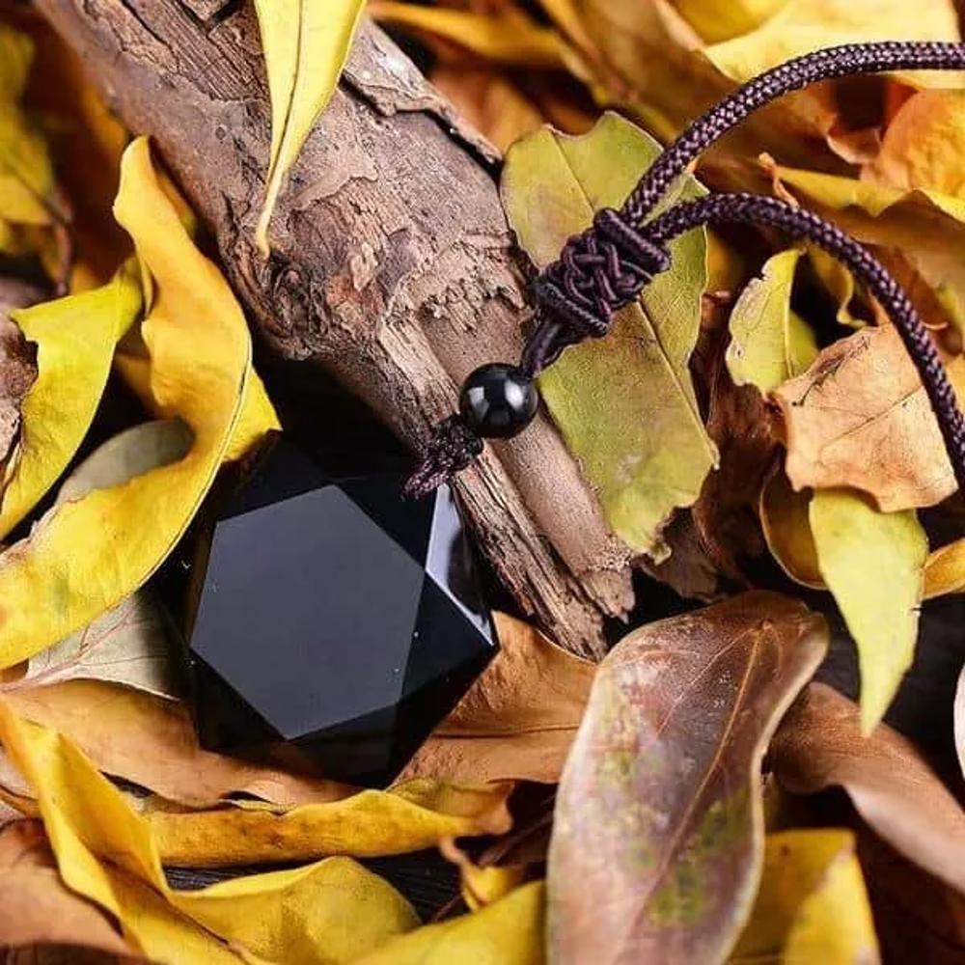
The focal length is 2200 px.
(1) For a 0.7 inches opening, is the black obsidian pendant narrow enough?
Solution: No.
